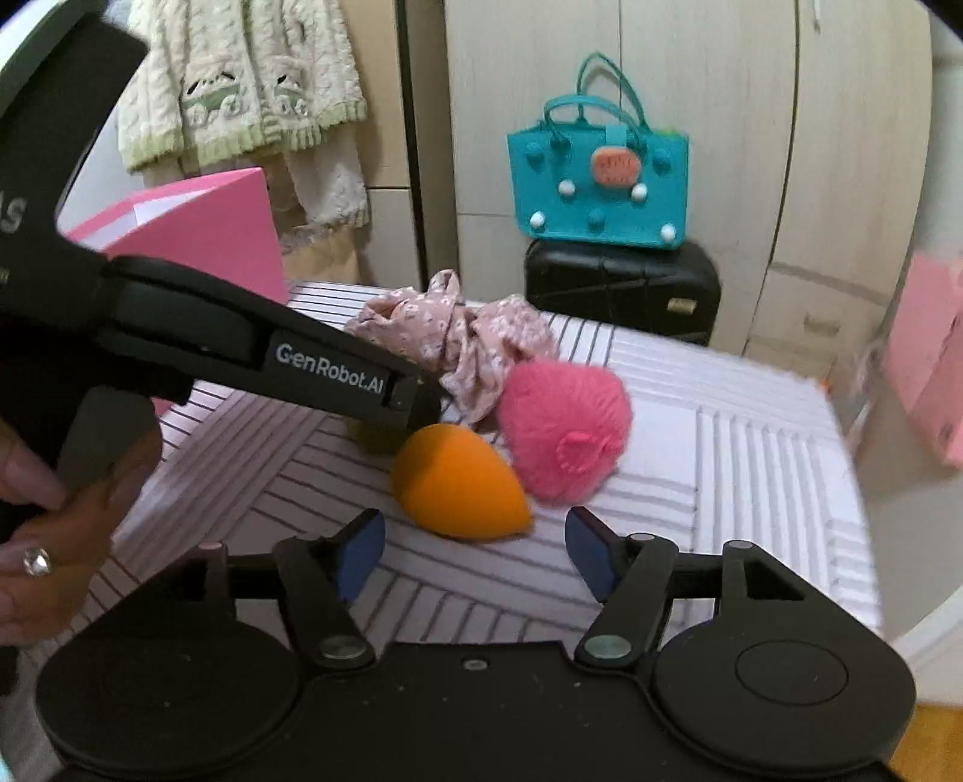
Seen from the camera, of the pink box near (212, 224) and the black suitcase near (656, 292) the further one is the black suitcase.
The pink ball near (563, 416) is roughly 0.050 meters across.
